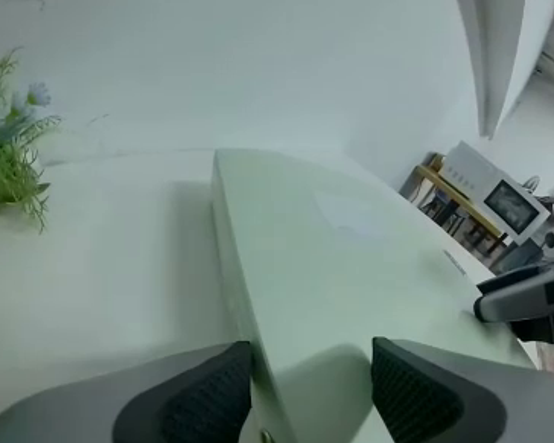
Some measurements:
- How far does pixel (207, 338) lie from the point of view of this shot, in mm?
= 146
- Estimate how far pixel (408, 156) lies from pixel (274, 137) in the physical scene. (Unit: mm)
= 868
- In the actual world, pixel (296, 247) is how far from pixel (207, 338), in mm?
= 90
- which is nearer, pixel (452, 184) or pixel (296, 247)
= pixel (296, 247)
- Depth check: is pixel (274, 137) in front of pixel (408, 156) from the camera's point of view? Return a boolean.
= true
- whats closer to the camera pixel (312, 28) or pixel (134, 82)
= pixel (134, 82)
- how far is it pixel (312, 28) to pixel (134, 82)
(Unit: mm)
= 268
